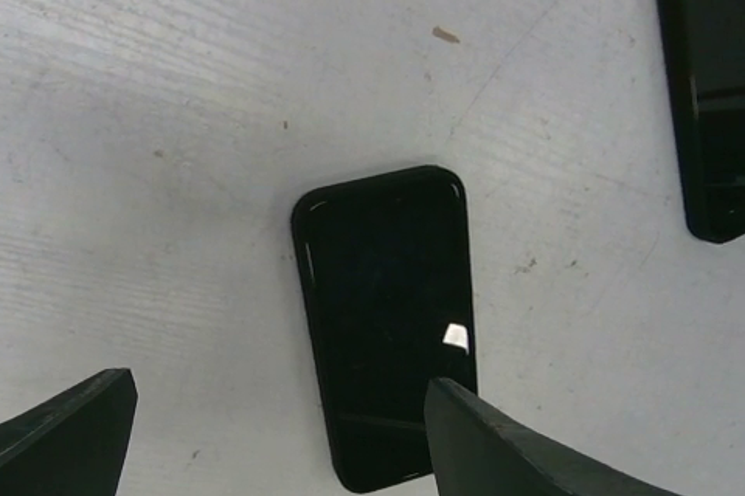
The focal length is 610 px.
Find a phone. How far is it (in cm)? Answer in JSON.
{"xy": [382, 247], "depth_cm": 25.9}
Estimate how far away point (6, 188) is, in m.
0.22
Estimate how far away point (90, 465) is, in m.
0.12
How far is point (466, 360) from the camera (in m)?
0.29
